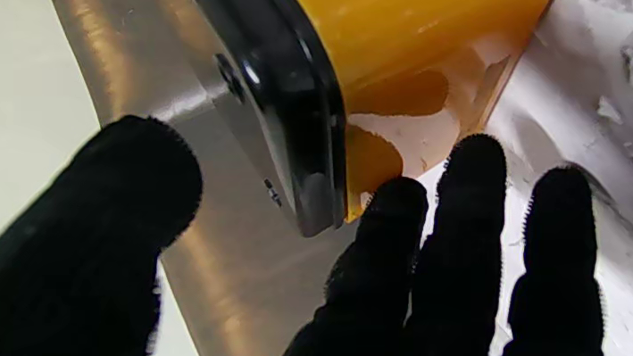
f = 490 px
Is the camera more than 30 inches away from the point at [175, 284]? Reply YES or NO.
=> NO
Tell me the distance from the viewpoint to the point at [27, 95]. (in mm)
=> 560 millimetres from the camera.
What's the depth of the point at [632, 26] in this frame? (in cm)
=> Roughly 9.3 centimetres.
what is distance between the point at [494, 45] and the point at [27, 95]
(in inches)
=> Straight line: 22.1 inches.
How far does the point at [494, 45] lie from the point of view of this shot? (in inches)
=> Approximately 4.4 inches.
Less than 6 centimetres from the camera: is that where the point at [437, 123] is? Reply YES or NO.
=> NO
